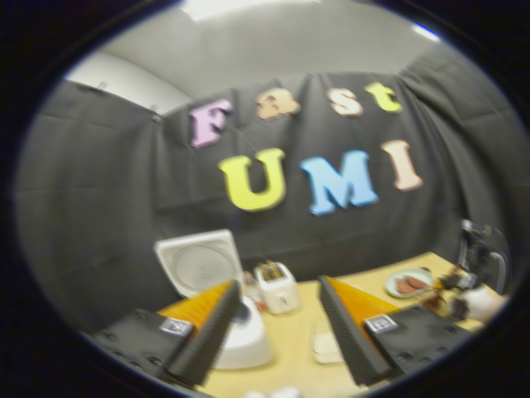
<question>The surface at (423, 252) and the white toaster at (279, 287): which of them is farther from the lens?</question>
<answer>surface at (423, 252)</answer>
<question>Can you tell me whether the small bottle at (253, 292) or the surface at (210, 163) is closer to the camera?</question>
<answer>small bottle at (253, 292)</answer>
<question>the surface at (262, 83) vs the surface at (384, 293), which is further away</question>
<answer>surface at (262, 83)</answer>
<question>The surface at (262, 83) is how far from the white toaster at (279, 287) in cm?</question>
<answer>135.6</answer>
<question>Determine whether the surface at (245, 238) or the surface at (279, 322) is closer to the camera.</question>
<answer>surface at (279, 322)</answer>
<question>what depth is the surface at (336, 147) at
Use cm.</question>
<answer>87.0</answer>
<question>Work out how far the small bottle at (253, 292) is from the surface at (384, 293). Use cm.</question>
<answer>52.0</answer>
